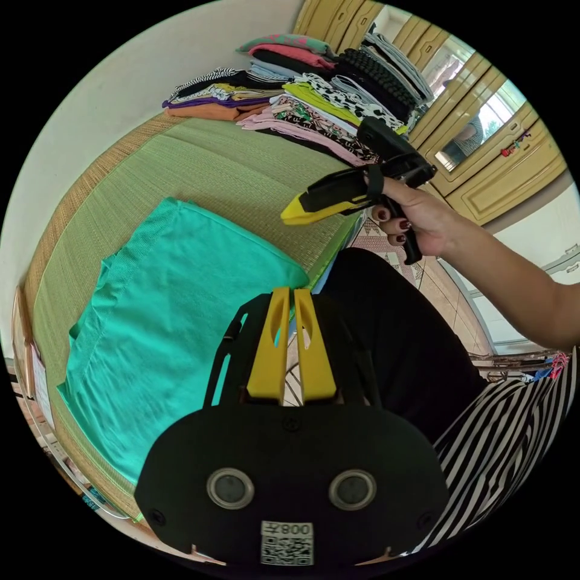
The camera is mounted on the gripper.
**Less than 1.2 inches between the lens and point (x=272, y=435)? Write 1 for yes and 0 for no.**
0

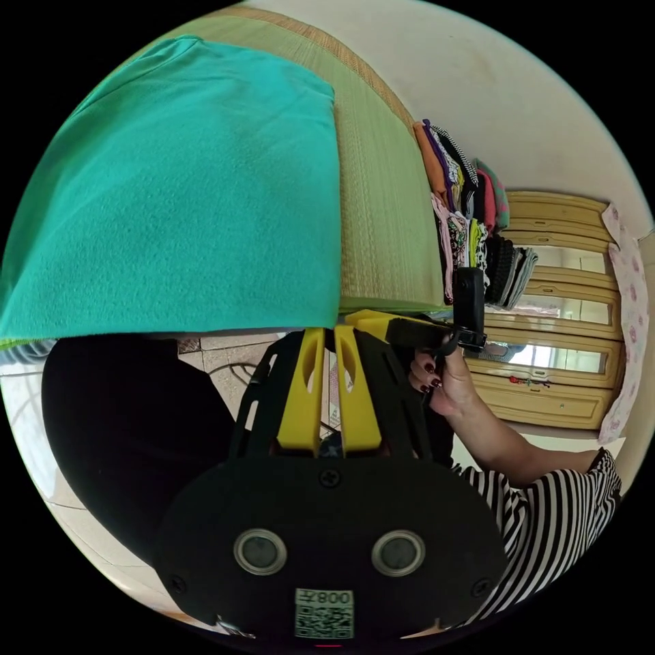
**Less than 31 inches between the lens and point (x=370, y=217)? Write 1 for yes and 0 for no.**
1

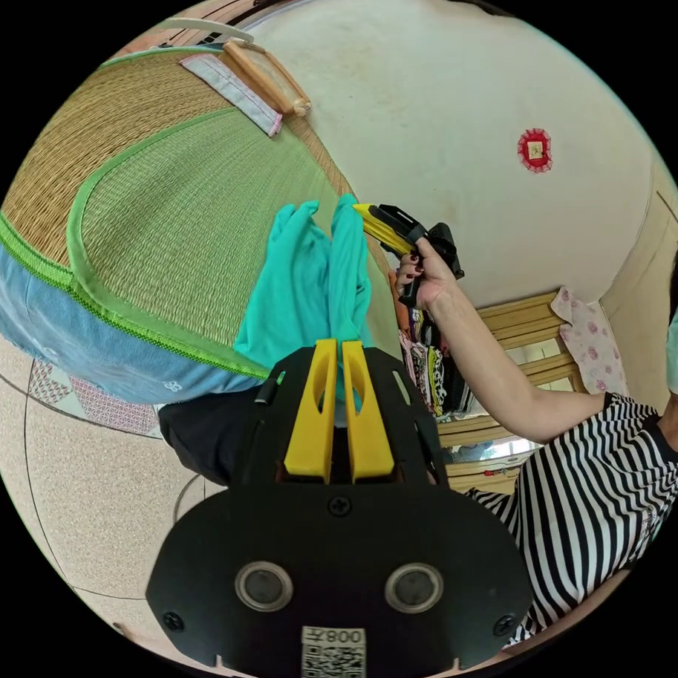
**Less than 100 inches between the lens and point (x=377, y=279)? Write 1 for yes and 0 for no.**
1

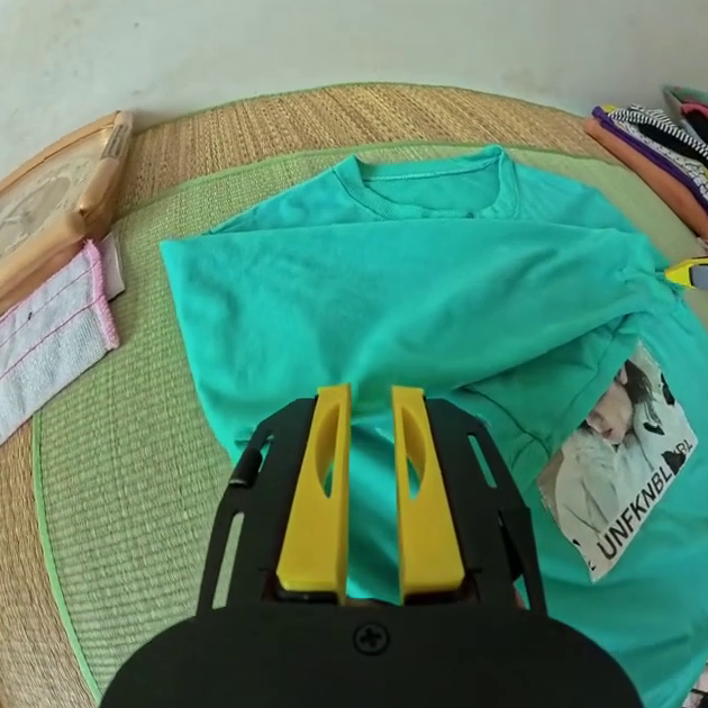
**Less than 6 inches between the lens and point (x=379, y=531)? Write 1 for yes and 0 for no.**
0

